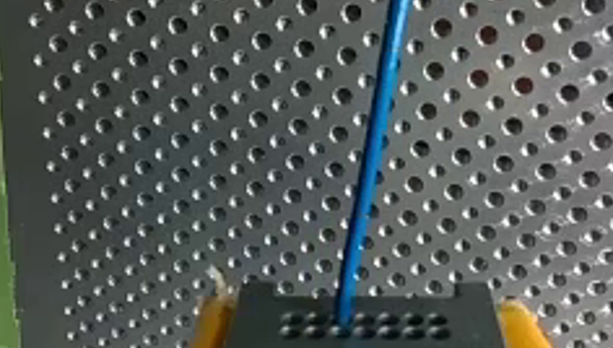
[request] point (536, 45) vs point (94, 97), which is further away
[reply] point (94, 97)
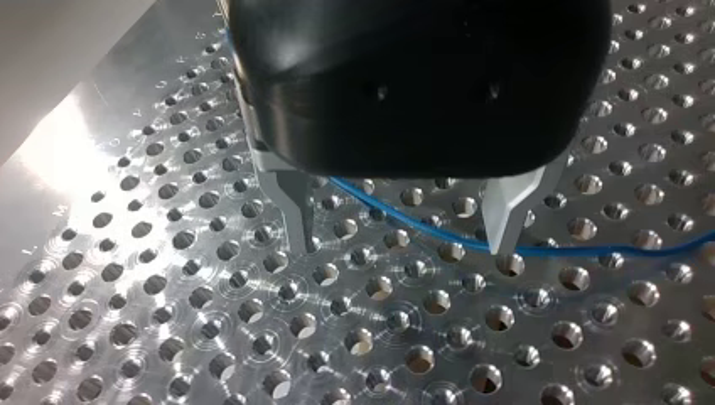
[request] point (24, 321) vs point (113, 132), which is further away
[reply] point (113, 132)
